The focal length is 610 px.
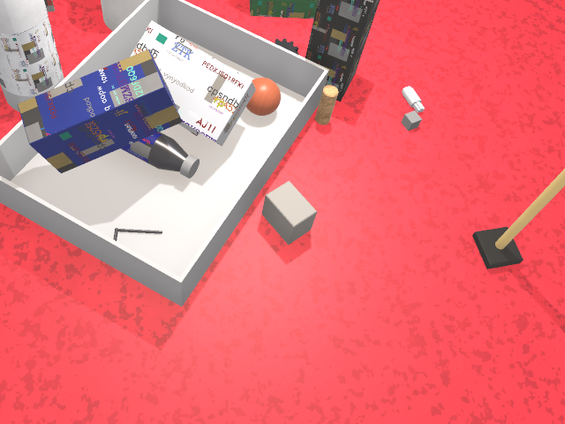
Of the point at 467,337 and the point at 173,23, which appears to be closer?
the point at 467,337

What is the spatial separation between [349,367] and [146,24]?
60.5cm

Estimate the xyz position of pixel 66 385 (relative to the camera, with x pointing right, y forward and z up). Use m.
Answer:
(-0.249, 0.692, -0.200)

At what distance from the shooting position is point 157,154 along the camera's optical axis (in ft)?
2.69

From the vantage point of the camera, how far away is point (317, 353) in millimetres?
752

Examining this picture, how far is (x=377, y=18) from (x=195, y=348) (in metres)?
0.67

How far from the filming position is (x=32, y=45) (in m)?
0.78

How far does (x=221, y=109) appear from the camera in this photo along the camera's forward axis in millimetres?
808

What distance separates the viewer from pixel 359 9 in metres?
0.81

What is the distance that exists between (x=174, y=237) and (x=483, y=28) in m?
0.69

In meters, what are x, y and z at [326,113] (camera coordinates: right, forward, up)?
(0.066, 0.913, 0.148)

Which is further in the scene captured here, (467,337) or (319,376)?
(467,337)

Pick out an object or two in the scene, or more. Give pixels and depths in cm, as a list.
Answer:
- ball [264,97]: 88.3 cm
- block [289,212]: 78.9 cm
- cylinder [327,104]: 89.6 cm
- box [198,83]: 80.8 cm

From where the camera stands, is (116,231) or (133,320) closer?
(133,320)

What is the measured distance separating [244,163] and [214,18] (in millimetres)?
235

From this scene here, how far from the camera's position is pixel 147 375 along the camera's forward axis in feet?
2.33

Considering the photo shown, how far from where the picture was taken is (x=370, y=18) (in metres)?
0.86

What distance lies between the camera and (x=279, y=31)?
1.03 meters
